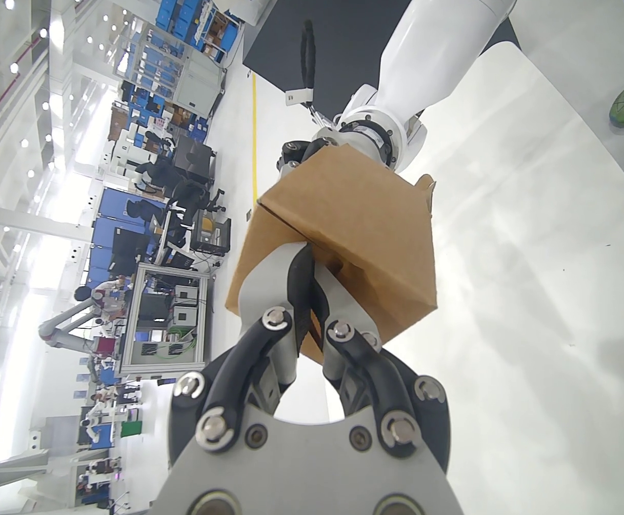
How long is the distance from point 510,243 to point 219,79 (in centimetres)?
641.6

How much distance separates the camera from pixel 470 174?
1.373ft

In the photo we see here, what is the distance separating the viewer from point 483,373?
353 millimetres

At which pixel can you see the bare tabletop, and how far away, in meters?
(526,248), 0.341 meters

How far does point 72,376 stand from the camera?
5.63 meters

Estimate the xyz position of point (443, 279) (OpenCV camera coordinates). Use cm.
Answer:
(22.9, 3.8, 42.5)

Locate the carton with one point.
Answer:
(358,223)

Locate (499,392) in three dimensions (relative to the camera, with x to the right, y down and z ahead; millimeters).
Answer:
(268, 192, 333)

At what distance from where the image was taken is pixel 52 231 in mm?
5534

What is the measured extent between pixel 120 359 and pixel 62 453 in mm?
6344

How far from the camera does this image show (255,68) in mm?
903

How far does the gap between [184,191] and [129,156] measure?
55.54 inches

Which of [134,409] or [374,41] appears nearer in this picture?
[374,41]

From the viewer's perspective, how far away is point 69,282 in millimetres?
5738

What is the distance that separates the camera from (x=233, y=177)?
3.40m

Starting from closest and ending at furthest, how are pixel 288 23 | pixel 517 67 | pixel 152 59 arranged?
pixel 517 67, pixel 288 23, pixel 152 59

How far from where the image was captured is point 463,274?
0.40 meters

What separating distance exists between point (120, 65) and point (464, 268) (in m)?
7.58

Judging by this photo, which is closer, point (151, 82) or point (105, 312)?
point (105, 312)
